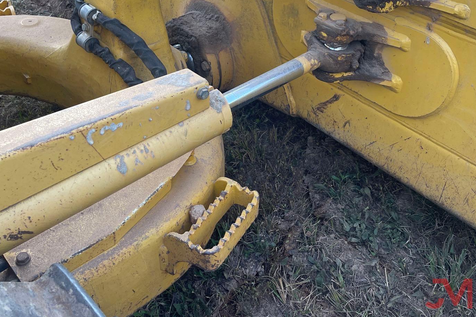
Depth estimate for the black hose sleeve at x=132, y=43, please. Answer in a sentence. The photo places the black hose sleeve at x=132, y=43 at a depth of 7.4ft.
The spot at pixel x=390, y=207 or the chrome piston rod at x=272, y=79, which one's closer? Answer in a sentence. From the camera's viewpoint, the closer of the chrome piston rod at x=272, y=79 and the spot at pixel x=390, y=207 is the chrome piston rod at x=272, y=79.
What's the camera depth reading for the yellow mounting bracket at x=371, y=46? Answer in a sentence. The yellow mounting bracket at x=371, y=46 lies at roughly 7.4ft from the camera.
